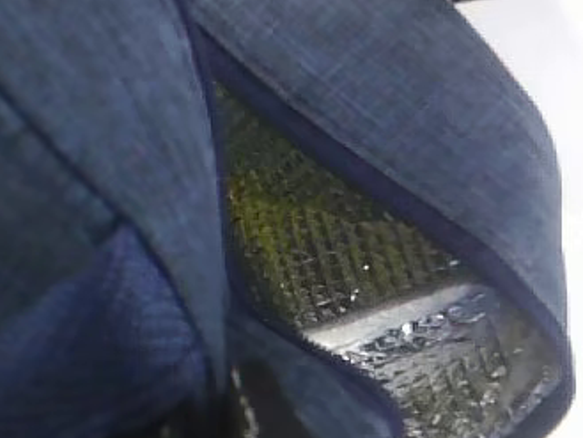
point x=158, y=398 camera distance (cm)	10
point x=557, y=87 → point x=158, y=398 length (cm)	40
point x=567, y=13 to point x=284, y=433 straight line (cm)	43
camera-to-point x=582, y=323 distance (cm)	41
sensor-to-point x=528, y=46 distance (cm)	46
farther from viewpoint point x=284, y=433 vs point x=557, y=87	point x=557, y=87
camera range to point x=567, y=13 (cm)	49
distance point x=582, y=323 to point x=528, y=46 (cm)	14
